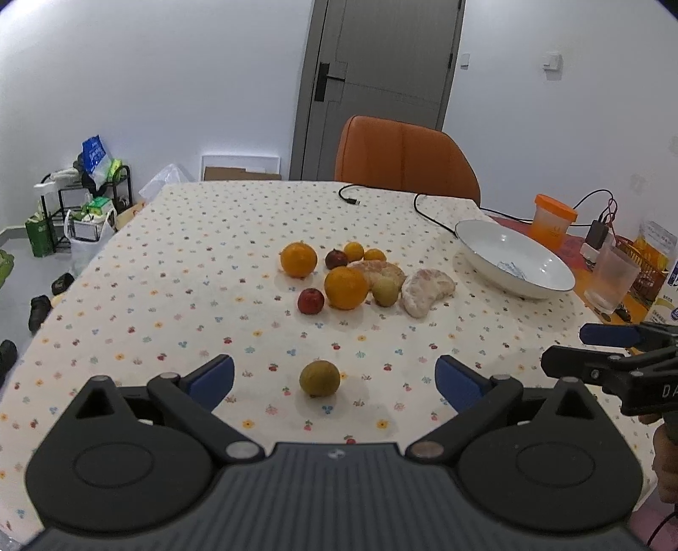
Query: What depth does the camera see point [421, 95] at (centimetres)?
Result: 158.5 cm
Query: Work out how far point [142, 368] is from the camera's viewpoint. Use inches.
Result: 7.9 in
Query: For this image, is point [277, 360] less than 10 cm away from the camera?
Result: No
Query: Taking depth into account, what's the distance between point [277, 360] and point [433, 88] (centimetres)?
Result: 191.2 cm
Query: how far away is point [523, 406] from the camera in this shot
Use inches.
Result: 3.1 in
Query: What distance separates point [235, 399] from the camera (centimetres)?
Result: 19.7 cm
